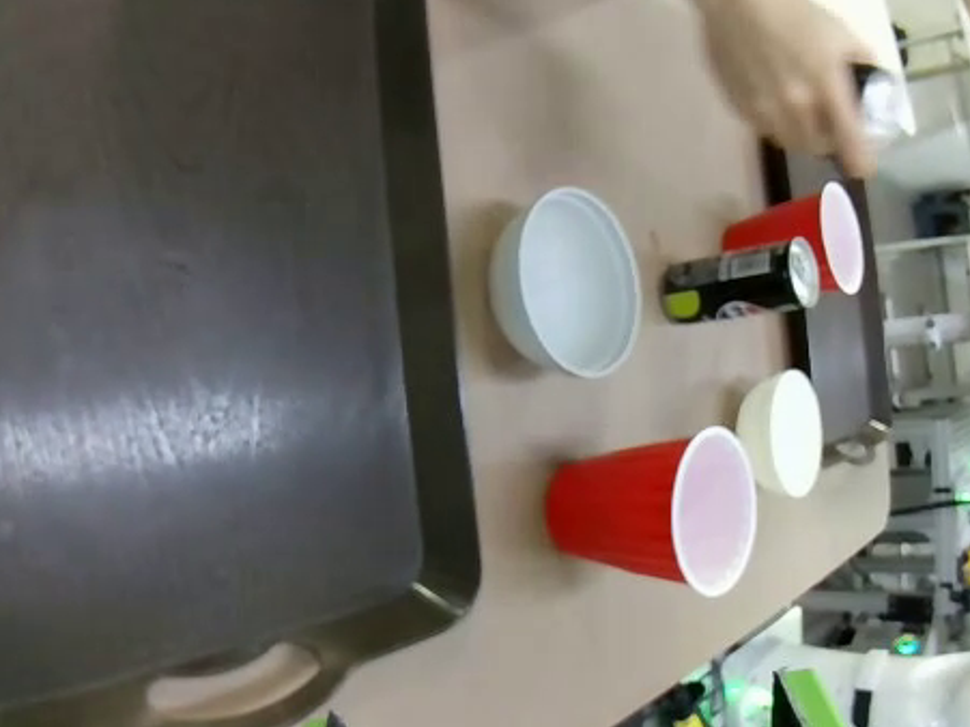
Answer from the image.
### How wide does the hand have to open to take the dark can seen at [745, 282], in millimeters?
47

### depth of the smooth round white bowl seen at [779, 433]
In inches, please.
25.9

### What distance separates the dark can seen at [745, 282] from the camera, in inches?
21.1

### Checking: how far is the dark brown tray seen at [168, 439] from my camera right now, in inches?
12.4

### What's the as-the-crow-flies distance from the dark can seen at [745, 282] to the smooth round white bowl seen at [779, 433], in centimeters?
17.9

